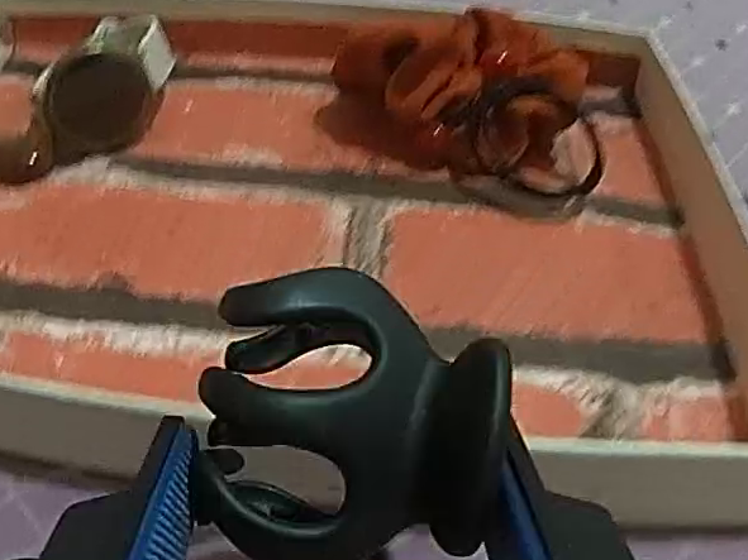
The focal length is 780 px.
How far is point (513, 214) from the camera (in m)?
0.280
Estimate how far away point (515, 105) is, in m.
0.286
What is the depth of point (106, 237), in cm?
26.7
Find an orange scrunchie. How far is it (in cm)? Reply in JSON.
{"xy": [429, 75], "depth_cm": 29.0}
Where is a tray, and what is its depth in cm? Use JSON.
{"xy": [43, 320], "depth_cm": 23.4}
